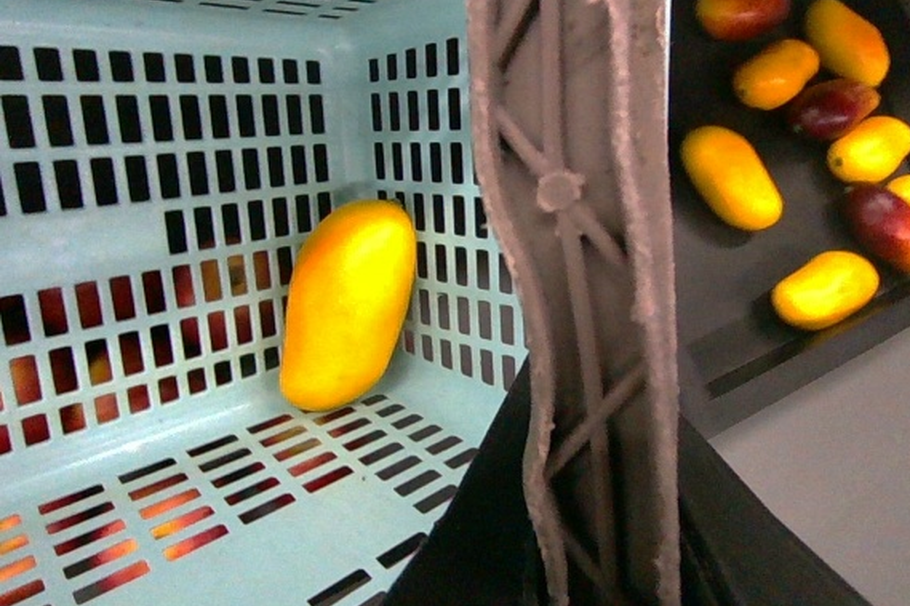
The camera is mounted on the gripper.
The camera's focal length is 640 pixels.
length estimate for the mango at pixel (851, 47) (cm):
10.7
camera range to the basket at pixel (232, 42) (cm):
30.8
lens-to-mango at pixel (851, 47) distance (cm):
68.4
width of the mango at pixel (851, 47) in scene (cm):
6.9
